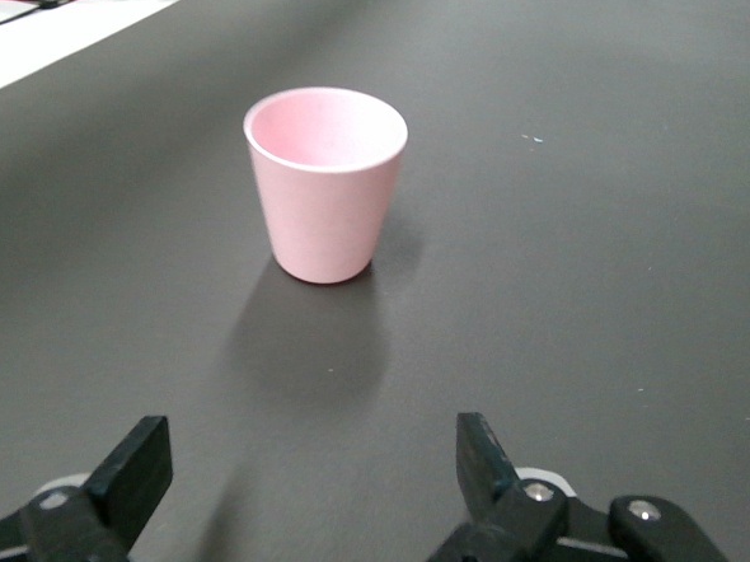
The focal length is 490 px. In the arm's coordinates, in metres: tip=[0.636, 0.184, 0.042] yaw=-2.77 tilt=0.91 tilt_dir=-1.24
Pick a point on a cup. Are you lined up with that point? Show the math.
Cup: at (324, 181)
Going straight down, the gripper lands at: (317, 492)
Error right in the picture ≈ 0.001 m
Error up in the picture ≈ 0.098 m
Picture right, in the arm's axes = (cos(yaw), sin(yaw)) = (cos(-2.77), sin(-2.77)) = (-0.932, -0.363)
Picture up, in the arm's axes = (-sin(yaw), cos(yaw)) = (0.363, -0.932)
Move = error right × picture right + error up × picture up = 0.001 × (-0.932, -0.363) + 0.098 × (0.363, -0.932) = (0.035, -0.092) m
New position = tip + move = (0.636, 0.184) + (0.035, -0.092) = (0.671, 0.092) m
Distance to move = √(0.035² + (-0.092)²) = 0.098 m
Lined up (within 0.02 m)? 0.098 ≥ 0.02, so no
